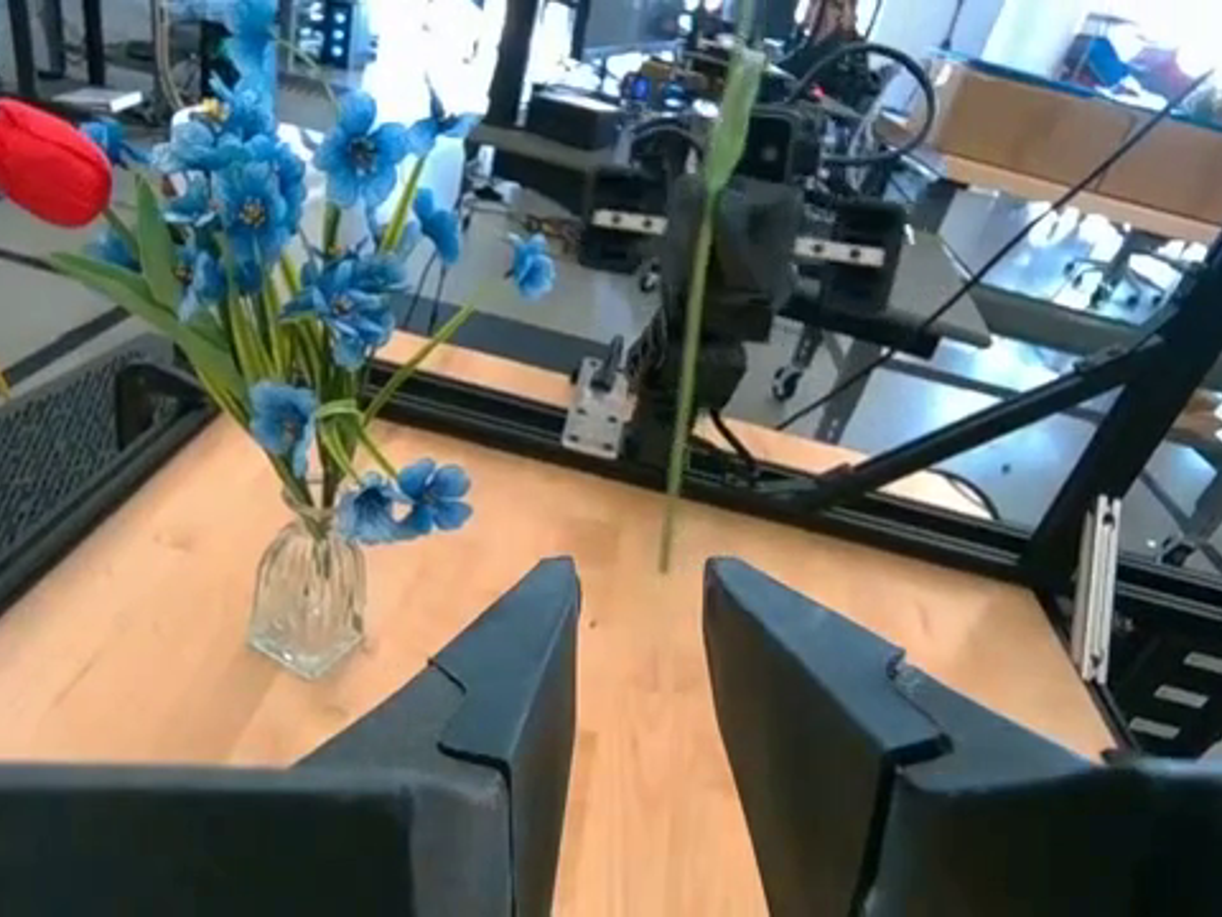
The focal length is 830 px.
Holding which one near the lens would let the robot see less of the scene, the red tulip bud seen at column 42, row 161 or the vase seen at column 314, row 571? the vase
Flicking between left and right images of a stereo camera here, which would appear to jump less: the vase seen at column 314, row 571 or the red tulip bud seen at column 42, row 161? the vase
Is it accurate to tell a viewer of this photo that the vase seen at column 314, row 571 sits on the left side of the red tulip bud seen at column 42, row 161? no
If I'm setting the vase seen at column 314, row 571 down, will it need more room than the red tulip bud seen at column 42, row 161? yes
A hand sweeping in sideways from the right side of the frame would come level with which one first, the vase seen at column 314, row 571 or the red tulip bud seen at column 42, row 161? the vase
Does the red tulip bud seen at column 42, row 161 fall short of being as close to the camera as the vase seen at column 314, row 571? no
